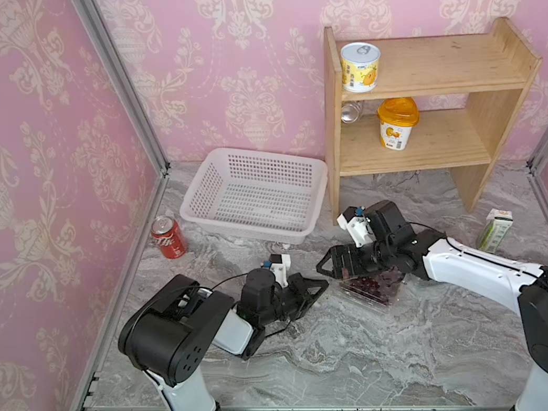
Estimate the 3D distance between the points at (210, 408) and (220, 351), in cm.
22.6
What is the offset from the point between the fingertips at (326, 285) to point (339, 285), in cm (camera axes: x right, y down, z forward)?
3.2, 0.9, 3.7
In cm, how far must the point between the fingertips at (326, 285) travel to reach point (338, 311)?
7.4
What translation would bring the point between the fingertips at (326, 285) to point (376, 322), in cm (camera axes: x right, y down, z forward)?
11.6, 8.6, 0.0
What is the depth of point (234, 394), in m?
0.814
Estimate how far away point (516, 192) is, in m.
1.164
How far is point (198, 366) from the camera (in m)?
0.520
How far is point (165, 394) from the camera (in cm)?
55.2
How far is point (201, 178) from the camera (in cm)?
107.0
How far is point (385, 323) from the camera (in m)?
0.910
